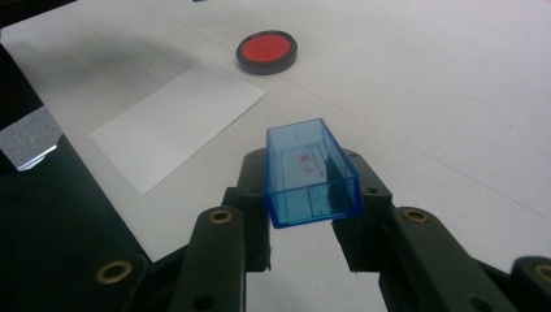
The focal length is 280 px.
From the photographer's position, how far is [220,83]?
12.07 inches

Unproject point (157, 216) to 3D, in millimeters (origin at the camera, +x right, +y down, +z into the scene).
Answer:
(-90, 47, 217)

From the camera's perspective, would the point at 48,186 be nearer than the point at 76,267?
No

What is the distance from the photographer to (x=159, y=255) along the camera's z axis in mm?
197

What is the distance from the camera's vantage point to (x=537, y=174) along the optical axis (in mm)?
204

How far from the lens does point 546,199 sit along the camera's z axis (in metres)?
0.192

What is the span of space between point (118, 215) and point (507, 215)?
0.284m

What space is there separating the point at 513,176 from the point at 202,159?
0.794 feet

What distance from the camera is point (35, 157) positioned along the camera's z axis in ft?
3.838

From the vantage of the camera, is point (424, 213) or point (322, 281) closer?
point (424, 213)

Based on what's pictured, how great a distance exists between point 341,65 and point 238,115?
0.125 metres

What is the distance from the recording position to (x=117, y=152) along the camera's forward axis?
26.1 cm

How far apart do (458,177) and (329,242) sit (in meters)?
0.110

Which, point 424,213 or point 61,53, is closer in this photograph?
point 424,213

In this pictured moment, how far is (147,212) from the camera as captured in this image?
0.721 ft

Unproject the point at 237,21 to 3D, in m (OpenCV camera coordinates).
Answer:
(-0.052, -0.185, 0.389)

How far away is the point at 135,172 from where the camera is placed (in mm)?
244

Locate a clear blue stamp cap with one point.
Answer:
(309,172)
